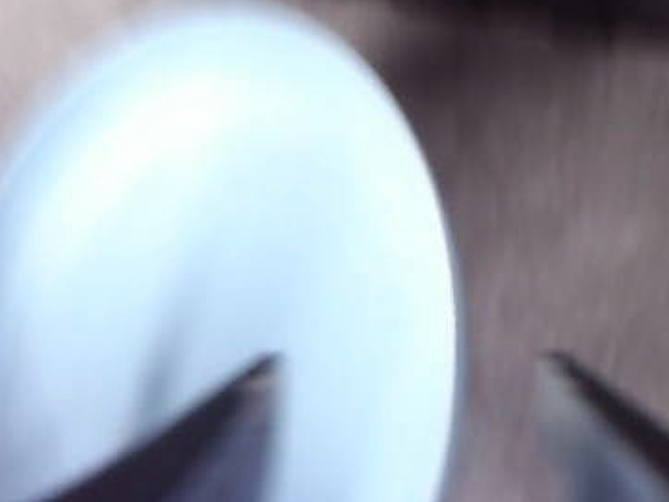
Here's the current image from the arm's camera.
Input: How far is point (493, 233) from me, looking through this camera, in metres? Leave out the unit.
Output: 0.324
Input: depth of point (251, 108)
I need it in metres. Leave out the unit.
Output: 0.271
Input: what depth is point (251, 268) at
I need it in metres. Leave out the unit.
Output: 0.269
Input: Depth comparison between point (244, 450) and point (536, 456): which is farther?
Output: point (536, 456)
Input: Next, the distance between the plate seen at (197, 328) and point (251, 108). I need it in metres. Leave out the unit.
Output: 0.073
